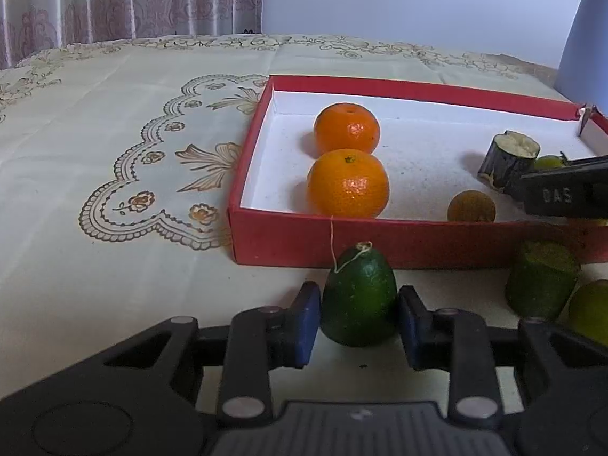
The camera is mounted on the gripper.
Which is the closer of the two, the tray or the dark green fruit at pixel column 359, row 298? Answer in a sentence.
It looks like the dark green fruit is nearer.
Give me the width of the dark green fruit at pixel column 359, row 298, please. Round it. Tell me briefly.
roughly 3 cm
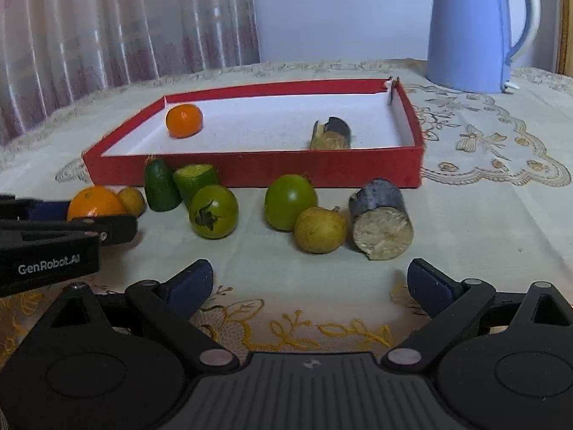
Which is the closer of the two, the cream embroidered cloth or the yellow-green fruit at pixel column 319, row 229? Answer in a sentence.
It looks like the yellow-green fruit is nearer.
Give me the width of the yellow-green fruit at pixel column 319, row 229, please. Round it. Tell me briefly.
roughly 3 cm
